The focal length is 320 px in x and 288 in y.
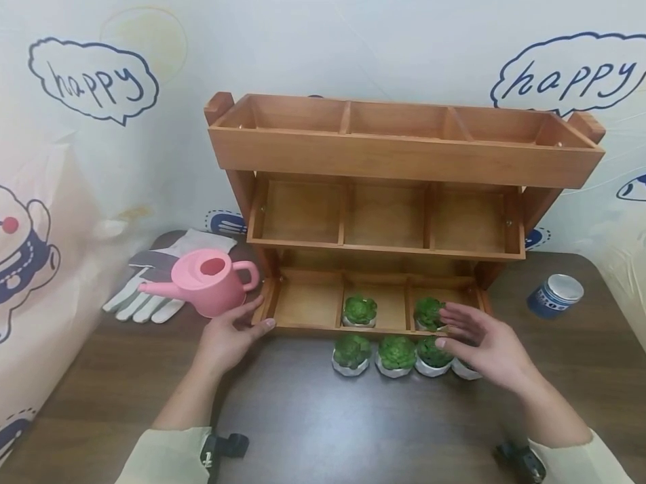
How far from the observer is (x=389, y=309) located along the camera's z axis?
0.644 metres

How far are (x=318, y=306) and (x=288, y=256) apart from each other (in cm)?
16.4

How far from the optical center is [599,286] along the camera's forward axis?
0.642m

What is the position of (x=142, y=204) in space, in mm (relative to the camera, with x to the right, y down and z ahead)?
(-356, -83, 677)

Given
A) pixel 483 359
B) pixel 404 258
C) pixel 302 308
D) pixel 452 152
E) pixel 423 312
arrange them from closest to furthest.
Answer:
pixel 452 152 < pixel 483 359 < pixel 423 312 < pixel 302 308 < pixel 404 258

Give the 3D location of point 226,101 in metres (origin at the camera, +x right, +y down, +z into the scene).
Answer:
(-0.106, -0.174, 0.369)

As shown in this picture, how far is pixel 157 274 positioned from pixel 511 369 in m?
0.678

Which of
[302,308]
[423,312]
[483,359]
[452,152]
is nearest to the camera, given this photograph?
[452,152]

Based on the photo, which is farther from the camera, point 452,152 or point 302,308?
point 302,308

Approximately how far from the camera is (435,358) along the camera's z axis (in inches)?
19.79

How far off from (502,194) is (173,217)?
2.197ft

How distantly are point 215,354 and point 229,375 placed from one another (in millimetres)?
95

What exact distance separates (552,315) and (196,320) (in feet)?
2.269

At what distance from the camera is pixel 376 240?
1.613 feet

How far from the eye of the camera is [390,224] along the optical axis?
0.493 m

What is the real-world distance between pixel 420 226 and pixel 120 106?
18.04 inches

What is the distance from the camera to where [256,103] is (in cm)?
42.4

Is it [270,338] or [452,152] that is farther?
[270,338]

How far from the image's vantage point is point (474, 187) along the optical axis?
487mm

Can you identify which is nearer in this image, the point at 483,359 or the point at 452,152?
the point at 452,152

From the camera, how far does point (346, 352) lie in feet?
1.679

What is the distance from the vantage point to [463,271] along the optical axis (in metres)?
0.672

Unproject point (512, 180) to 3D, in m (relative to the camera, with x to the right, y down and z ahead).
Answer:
(0.200, -0.073, 0.318)
